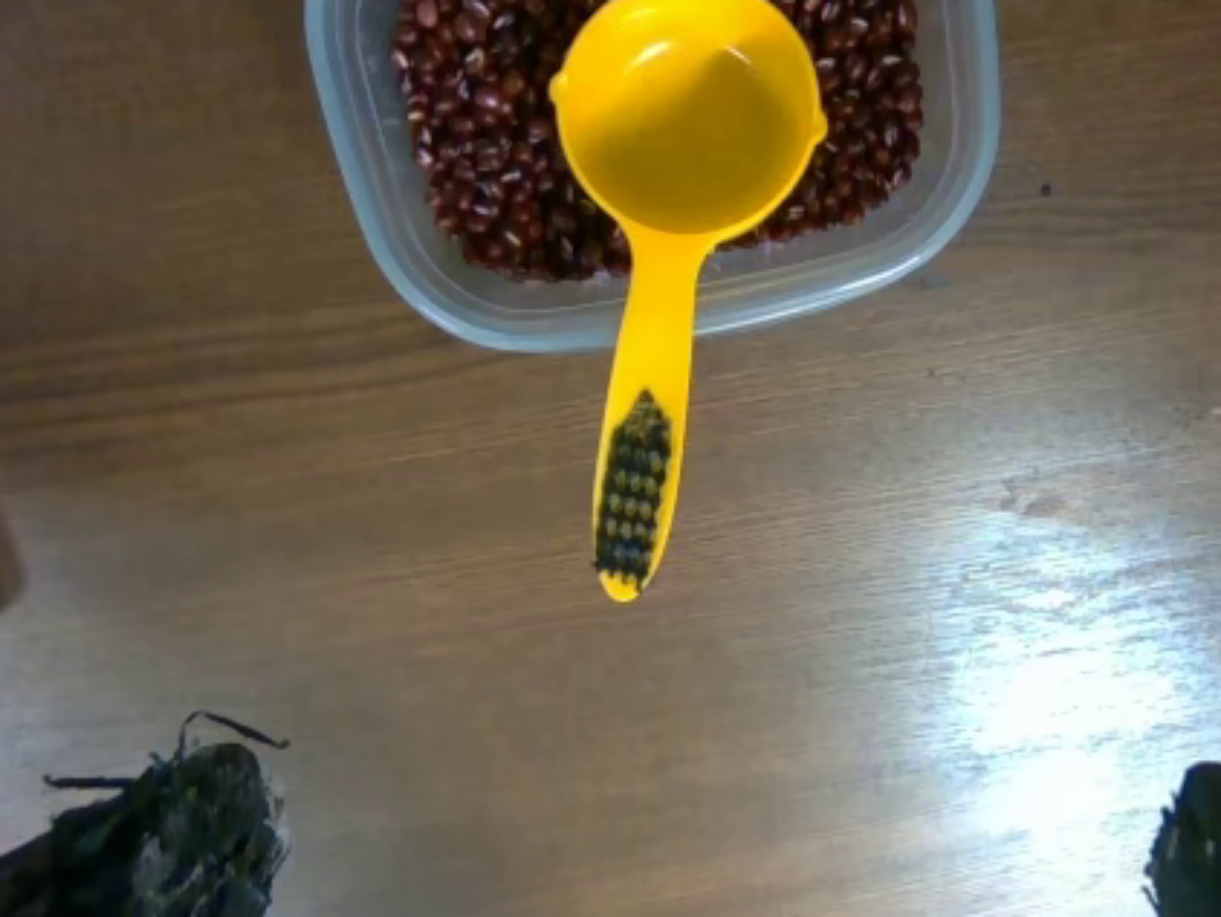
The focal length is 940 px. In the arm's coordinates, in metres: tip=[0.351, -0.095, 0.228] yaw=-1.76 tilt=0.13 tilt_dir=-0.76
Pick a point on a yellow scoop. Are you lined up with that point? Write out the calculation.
Yellow scoop: pixel (687, 82)
Going straight down, the gripper lands at: (687, 409)
Offset right in the picture ≈ 0.001 m
Offset up in the picture ≈ 0.079 m
Picture right, in the arm's axes = (cos(yaw), sin(yaw)) = (cos(-1.76), sin(-1.76)) = (-0.188, -0.982)
Picture up, in the arm's axes = (-sin(yaw), cos(yaw)) = (0.982, -0.188)
Move = offset right × picture right + offset up × picture up = 0.001 × (-0.188, -0.982) + 0.079 × (0.982, -0.188) = (0.077, -0.016) m
New position = tip + move = (0.351, -0.095) + (0.077, -0.016) = (0.428, -0.111) m
Length of the move = √(0.077² + (-0.016)²) = 0.079 m
Lined up (within 0.02 m)? 0.079 ≥ 0.02, so no
